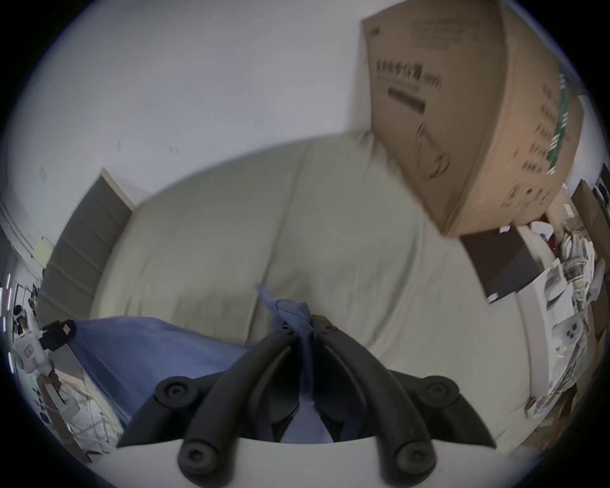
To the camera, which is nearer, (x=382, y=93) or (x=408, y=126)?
(x=408, y=126)

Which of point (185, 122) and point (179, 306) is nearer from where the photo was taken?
point (179, 306)

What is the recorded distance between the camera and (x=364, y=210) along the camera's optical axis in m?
0.41

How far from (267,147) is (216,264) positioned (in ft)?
1.92

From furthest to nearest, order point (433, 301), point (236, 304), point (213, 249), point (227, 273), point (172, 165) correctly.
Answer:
point (172, 165), point (213, 249), point (227, 273), point (236, 304), point (433, 301)

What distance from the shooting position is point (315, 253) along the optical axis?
36.7cm

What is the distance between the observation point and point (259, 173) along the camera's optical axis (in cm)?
59.5

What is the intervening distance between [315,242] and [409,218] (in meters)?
0.23

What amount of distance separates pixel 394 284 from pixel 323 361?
0.878ft

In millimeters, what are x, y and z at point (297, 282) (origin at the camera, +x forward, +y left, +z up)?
(338, 14, -73)

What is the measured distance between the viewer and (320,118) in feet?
2.07

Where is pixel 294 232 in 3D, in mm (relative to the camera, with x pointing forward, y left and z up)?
(409, 22, 27)

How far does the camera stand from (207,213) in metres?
0.53

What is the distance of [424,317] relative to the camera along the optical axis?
251 mm

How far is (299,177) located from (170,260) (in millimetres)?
478

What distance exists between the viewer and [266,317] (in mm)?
311

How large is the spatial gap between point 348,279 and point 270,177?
42.3 centimetres

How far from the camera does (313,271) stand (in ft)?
1.13

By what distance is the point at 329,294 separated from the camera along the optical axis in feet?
1.03

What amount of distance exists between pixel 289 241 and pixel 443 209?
0.35 m

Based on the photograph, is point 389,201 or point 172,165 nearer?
point 389,201

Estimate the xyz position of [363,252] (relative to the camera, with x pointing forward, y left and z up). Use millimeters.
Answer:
(347, -118, -15)

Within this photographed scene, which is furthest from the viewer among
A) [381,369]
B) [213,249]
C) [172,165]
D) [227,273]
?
[172,165]
